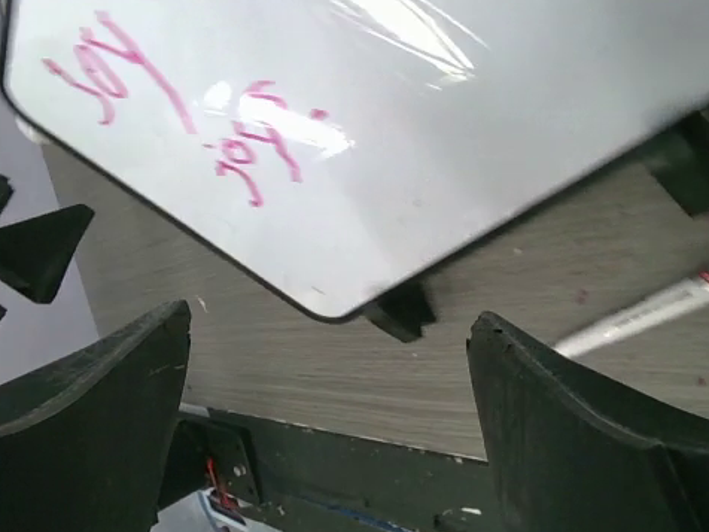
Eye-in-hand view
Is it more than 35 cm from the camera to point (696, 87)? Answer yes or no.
No.
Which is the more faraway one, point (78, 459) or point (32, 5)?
Point (32, 5).
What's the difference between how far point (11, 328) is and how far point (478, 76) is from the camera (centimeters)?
54.3 cm.
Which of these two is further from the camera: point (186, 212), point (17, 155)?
Point (17, 155).
